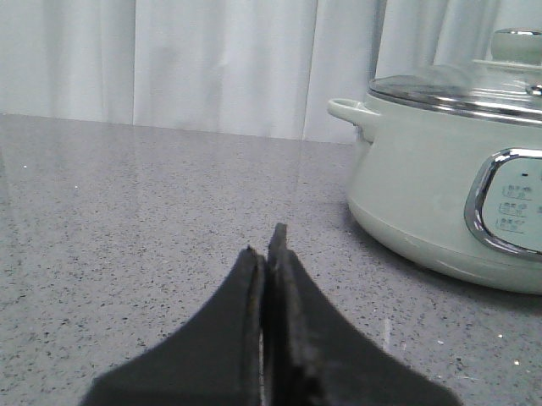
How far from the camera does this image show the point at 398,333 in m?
0.265

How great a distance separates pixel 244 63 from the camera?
741 mm

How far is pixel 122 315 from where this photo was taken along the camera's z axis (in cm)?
25.9

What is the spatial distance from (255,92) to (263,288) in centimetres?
67.8

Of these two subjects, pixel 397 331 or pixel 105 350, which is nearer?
pixel 105 350

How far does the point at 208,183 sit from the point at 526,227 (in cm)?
34.0

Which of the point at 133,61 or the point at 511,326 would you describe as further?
the point at 133,61

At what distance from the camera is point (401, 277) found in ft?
1.088

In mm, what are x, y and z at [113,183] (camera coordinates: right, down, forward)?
(-182, 0, 478)

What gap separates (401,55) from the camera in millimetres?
729

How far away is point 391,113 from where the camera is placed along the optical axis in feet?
1.078

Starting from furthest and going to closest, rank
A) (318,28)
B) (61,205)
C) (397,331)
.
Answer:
(318,28) → (61,205) → (397,331)

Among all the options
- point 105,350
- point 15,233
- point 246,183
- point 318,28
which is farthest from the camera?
point 318,28

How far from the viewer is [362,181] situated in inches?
14.42

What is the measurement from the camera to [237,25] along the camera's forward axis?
28.28 inches

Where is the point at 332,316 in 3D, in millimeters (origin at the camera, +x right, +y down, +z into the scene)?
(12, 26, 83)

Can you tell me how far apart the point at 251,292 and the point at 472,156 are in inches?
9.28

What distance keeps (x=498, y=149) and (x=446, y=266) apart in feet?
0.305

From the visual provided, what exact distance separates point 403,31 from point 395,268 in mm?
512

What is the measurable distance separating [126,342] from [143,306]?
1.33 inches

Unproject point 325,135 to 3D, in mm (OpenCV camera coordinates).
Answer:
(101, -92, 783)

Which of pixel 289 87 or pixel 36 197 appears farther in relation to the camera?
pixel 289 87

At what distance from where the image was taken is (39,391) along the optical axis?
201 millimetres
